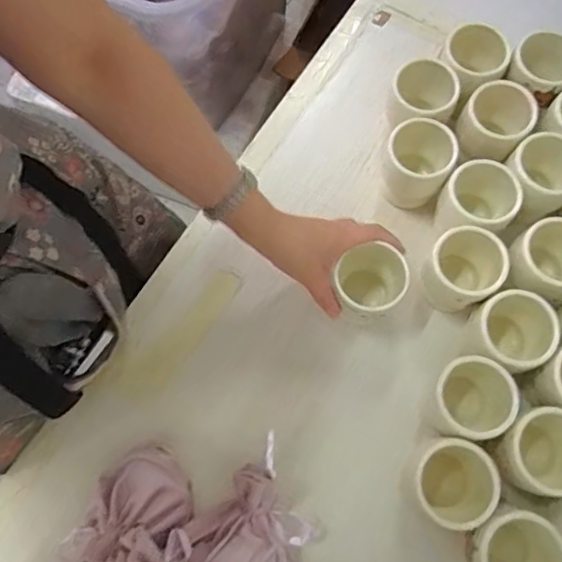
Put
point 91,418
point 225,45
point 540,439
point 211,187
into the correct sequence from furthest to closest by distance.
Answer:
point 225,45
point 91,418
point 540,439
point 211,187

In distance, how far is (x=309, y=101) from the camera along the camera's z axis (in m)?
0.680

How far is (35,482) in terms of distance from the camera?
553mm

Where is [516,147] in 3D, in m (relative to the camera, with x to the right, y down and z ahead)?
(0.253, -0.144, 0.570)

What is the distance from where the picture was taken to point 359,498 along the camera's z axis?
0.533m

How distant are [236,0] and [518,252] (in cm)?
67.6

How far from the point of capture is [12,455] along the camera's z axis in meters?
0.534

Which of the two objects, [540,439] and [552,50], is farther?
[552,50]

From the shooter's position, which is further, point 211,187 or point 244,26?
point 244,26

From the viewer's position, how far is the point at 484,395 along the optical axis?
1.757ft

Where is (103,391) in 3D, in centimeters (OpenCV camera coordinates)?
(-19.6, 12.2, 58.4)

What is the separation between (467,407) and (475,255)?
0.528 ft

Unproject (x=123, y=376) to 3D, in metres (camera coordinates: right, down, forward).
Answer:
(-0.175, 0.105, 0.587)

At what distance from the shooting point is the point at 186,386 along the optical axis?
58.6 cm

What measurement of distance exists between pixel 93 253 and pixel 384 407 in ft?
1.082

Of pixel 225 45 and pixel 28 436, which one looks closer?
pixel 28 436

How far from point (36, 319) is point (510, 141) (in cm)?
50.2

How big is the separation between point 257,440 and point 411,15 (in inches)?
23.22

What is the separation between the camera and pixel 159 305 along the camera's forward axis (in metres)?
0.617

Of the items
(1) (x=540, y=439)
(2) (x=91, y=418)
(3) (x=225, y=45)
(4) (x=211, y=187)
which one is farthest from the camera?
(3) (x=225, y=45)

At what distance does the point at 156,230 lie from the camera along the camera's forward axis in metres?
0.676

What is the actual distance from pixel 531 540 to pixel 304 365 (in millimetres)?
270

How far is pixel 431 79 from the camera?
609 mm
